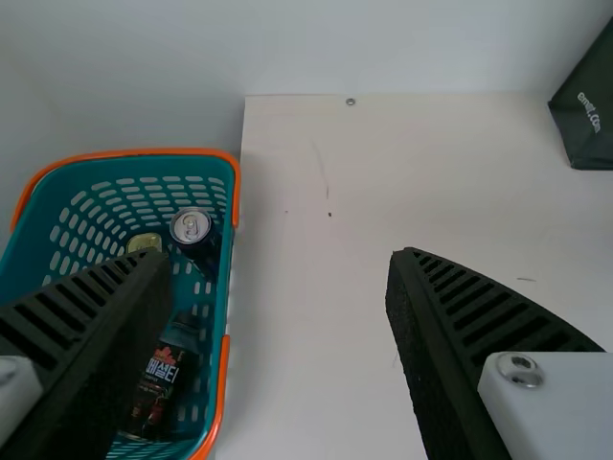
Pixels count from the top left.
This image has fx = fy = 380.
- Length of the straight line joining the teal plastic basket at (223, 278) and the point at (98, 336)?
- roughly 321 millimeters
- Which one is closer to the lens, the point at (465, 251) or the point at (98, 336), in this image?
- the point at (98, 336)
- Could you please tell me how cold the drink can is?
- I can't tell the can's temperature from a photo.
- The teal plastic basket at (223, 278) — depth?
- roughly 397 millimeters
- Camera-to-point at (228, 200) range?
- roughly 444 millimeters
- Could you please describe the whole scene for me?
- A pale, lightly marked surface fills most of the view, with a plastic basket holding a few items, including a drink can and a dark bottle, on the left. A dark object with light lettering is partly visible in the upper right corner. Two ribbed black gripper fingers reach in from the lower part of the photo.
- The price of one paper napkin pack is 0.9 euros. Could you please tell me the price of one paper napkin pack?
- 0.9 euros
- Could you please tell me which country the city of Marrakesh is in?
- Morocco
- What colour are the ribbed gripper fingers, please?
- The ribbed gripper fingers are black.
